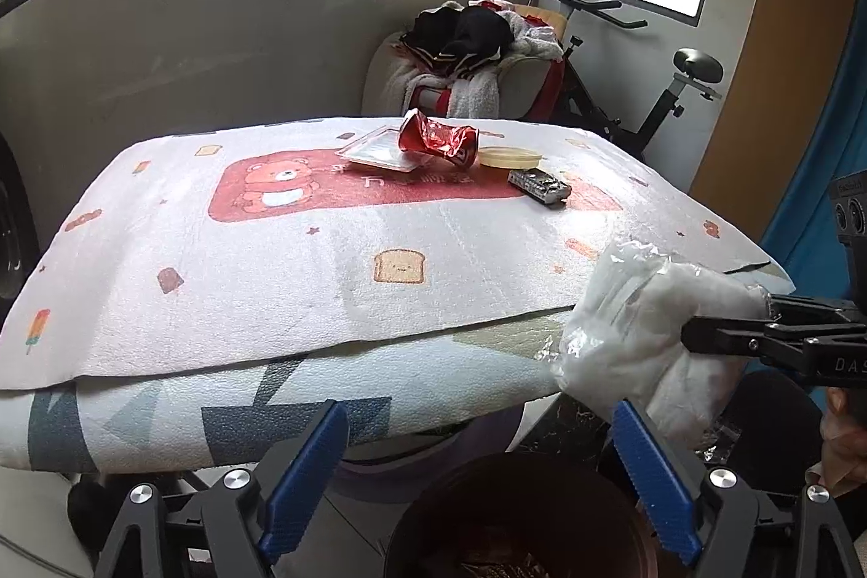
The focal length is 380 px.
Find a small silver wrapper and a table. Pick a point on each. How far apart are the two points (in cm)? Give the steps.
Small silver wrapper: pixel (539, 186), depth ≈ 42.7 cm
Table: pixel (235, 271), depth ≈ 26.0 cm
Gap in the image plane ≈ 29.0 cm
Depth gap = 42.7 - 26.0 = 16.7 cm
Distance = √(gap in the image plane² + depth gap²) = √(29.0² + 16.7²) = 33.5 cm
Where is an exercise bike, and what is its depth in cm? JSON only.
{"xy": [659, 105], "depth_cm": 120.5}
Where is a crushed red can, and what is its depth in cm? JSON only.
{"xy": [438, 139], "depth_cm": 44.4}
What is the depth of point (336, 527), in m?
0.534
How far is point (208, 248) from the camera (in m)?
0.274
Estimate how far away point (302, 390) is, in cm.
20.3
